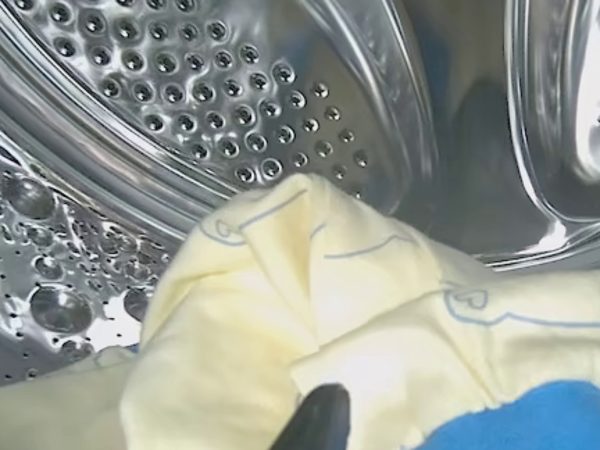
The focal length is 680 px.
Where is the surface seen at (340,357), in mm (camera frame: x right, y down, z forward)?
(11, 38, 197)

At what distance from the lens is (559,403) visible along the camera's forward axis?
6.52 inches

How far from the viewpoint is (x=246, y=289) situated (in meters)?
0.232

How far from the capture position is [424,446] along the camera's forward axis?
176 millimetres

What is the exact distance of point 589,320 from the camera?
0.180m

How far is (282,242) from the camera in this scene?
0.235 metres

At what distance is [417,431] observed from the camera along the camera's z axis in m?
0.179

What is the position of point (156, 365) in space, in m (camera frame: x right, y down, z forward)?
(-0.044, 0.045, 0.226)

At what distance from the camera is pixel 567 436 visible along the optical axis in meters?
0.160

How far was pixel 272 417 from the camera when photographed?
0.668 ft

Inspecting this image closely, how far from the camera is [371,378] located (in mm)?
189
